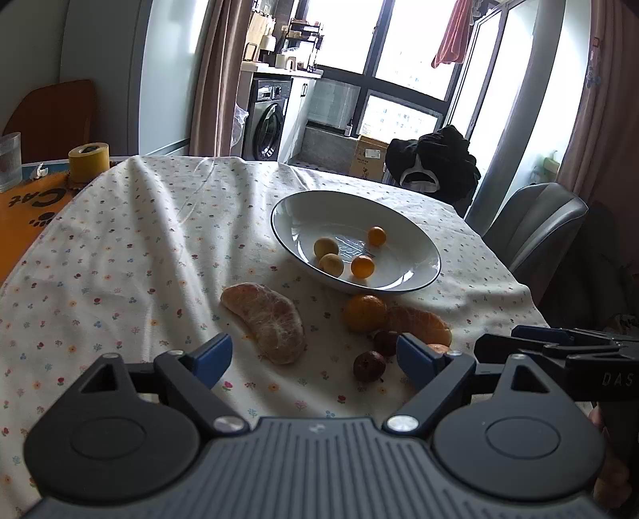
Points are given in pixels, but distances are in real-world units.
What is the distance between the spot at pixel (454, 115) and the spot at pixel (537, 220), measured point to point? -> 169.8 centimetres.
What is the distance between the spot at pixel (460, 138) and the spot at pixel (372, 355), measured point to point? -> 130.9 centimetres.
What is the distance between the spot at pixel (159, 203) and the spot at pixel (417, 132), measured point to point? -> 287.4 centimetres.
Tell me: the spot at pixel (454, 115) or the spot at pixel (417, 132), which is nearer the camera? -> The spot at pixel (454, 115).
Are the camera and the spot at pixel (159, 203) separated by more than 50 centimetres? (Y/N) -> N.
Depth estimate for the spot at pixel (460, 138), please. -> 116.8 centimetres.
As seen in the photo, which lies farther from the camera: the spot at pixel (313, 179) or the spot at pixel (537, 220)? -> The spot at pixel (537, 220).
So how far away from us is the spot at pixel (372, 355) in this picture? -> 23.0 centimetres.
